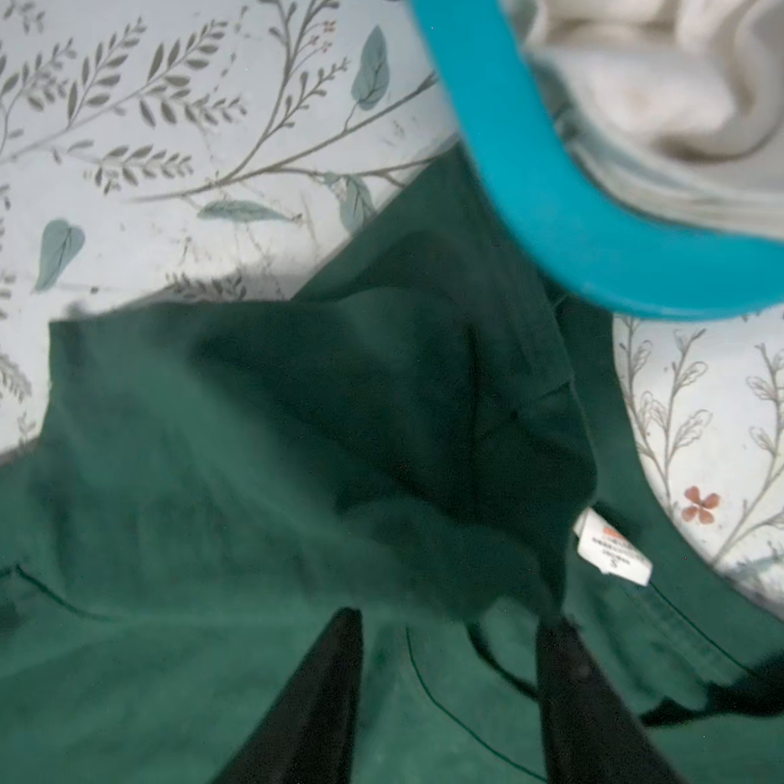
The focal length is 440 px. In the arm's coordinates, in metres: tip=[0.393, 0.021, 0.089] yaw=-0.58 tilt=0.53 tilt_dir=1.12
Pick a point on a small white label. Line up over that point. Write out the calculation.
Small white label: at (606, 551)
Spot straight below the gripper: (462, 532)
Error right in the image ≈ 0.052 m
Error up in the image ≈ -0.003 m
Image right, in the arm's axes = (cos(yaw), sin(yaw)) = (cos(-0.58), sin(-0.58)) = (0.836, -0.548)
Image up, in the arm's axes = (-sin(yaw), cos(yaw)) = (0.548, 0.836)
Move = error right × image right + error up × image up = 0.052 × (0.836, -0.548) + (-0.003) × (0.548, 0.836) = (0.042, -0.031) m
New position = tip + move = (0.393, 0.021) + (0.042, -0.031) = (0.435, -0.010) m
Distance to move = √(0.042² + (-0.031)²) = 0.052 m
Already lined up (within 0.02 m)? 0.052 ≥ 0.02, so no
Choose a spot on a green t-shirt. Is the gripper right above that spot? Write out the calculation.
Green t-shirt: at (105, 564)
Spot straight below the gripper: (462, 532)
Error right in the image ≈ -0.127 m
Error up in the image ≈ -0.007 m
Image right, in the arm's axes = (cos(yaw), sin(yaw)) = (cos(-0.58), sin(-0.58)) = (0.836, -0.548)
Image up, in the arm's axes = (-sin(yaw), cos(yaw)) = (0.548, 0.836)
Move = error right × image right + error up × image up = -0.127 × (0.836, -0.548) + (-0.007) × (0.548, 0.836) = (-0.110, 0.064) m
New position = tip + move = (0.393, 0.021) + (-0.110, 0.064) = (0.283, 0.085) m
Distance to move = √((-0.110)² + 0.064²) = 0.127 m
Lined up (within 0.02 m)? 0.127 ≥ 0.02, so no
